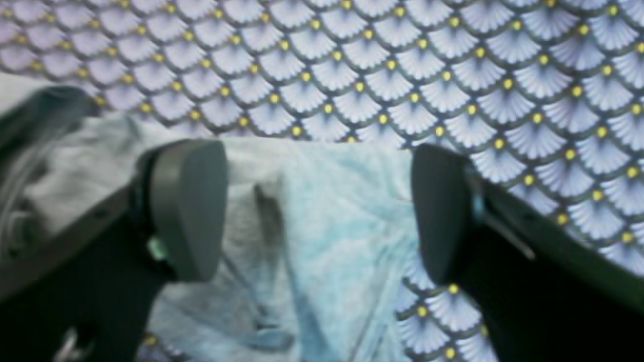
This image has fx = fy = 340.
Query: Is it the case that the spot at x=268, y=60 is closer to the camera than the T-shirt at pixel x=323, y=247? Yes or no?
Result: No
Query: Is it the case that the spot at x=215, y=357 is closer to the camera than the spot at x=580, y=96? Yes or no?
Result: Yes
Query: Is it the case that the spot at x=366, y=63 is closer to the camera than the spot at x=229, y=242? Yes or no?
Result: No
Query: What is the distance between the camera and the spot at x=361, y=106, in meters?
Result: 0.239
